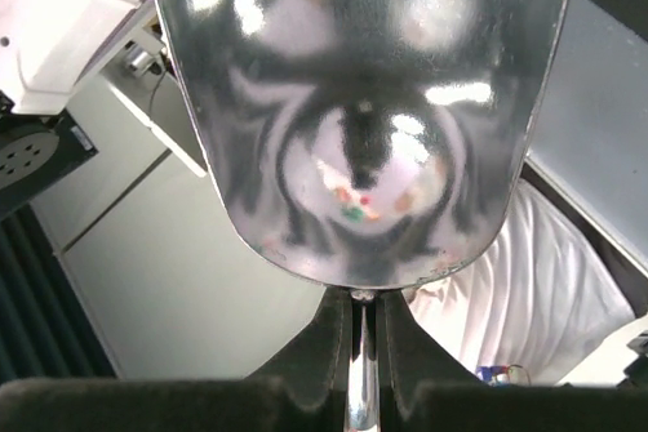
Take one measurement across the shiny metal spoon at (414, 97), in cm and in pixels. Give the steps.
Real size ≈ 6.3 cm
Edge pixels: (186, 97), (540, 97)
Size in pixels = 540 − 186 = 354 px
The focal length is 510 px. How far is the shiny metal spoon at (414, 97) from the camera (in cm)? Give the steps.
Distance from the camera = focal length × real size / size in pixels = 510 × 6.3 / 354 = 9.1 cm
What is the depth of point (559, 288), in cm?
91.7
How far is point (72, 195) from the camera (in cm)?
329.4
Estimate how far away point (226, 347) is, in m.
2.85
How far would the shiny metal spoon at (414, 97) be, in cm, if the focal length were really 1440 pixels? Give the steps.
Distance from the camera = focal length × real size / size in pixels = 1440 × 6.3 / 354 = 25.6 cm
